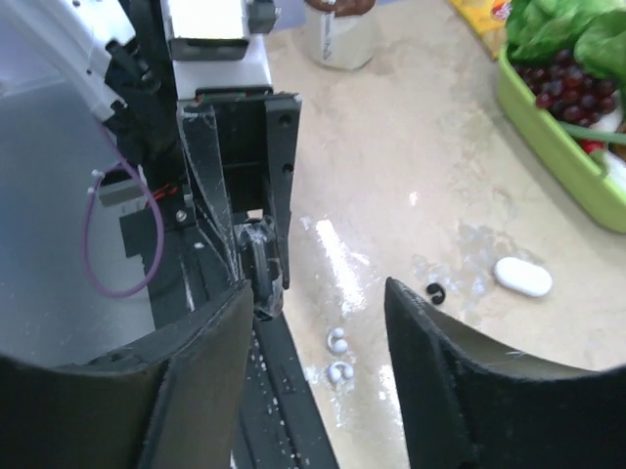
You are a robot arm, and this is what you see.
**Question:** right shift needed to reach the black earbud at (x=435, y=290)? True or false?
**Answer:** true

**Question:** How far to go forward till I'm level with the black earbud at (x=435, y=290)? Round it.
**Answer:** 0.17 meters

